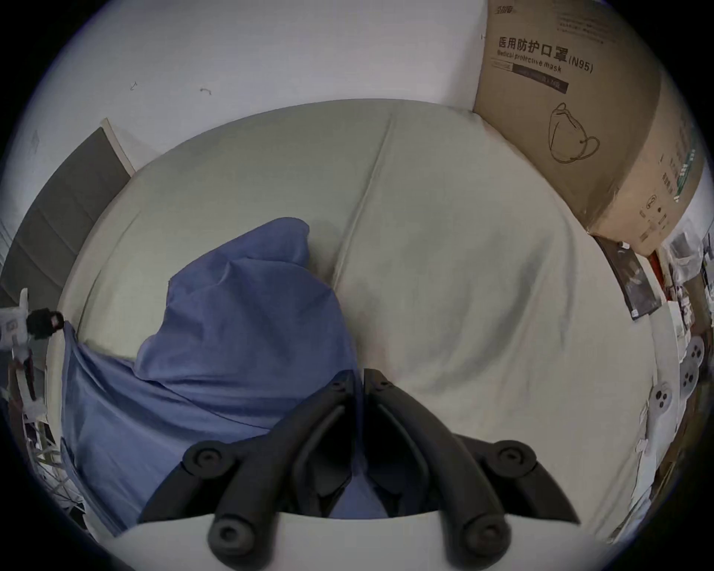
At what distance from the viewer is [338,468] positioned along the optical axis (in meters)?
0.066

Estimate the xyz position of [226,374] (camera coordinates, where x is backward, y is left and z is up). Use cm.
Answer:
(-12.3, 9.2, -6.3)

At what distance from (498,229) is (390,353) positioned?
6.96 inches

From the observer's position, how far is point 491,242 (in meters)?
0.182

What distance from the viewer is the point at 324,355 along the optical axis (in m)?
0.136

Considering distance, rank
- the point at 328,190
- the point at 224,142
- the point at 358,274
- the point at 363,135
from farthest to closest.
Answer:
the point at 224,142 > the point at 363,135 > the point at 328,190 > the point at 358,274

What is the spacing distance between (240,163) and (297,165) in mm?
129

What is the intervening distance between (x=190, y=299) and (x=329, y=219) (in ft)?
0.500

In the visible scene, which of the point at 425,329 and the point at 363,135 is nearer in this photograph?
the point at 425,329

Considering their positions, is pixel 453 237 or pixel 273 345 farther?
pixel 453 237

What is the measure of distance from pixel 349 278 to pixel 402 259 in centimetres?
4.8

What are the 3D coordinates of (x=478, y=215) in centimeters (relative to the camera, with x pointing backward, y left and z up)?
(-20.1, -13.5, 7.8)

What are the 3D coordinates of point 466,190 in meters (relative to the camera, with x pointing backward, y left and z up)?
(-0.225, -0.138, 0.120)

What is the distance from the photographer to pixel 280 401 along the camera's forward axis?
0.389 feet

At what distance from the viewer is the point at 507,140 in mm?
353

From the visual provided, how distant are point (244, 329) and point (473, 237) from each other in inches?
8.61

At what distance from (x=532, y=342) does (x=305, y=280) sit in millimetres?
196

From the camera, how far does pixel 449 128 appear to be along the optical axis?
34.6 centimetres

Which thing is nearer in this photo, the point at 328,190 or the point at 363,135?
the point at 328,190

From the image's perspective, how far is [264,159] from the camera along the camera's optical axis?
0.934ft

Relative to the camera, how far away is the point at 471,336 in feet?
0.457

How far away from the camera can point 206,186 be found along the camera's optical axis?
26.6 centimetres

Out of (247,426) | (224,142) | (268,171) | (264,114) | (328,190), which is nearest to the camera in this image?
(247,426)
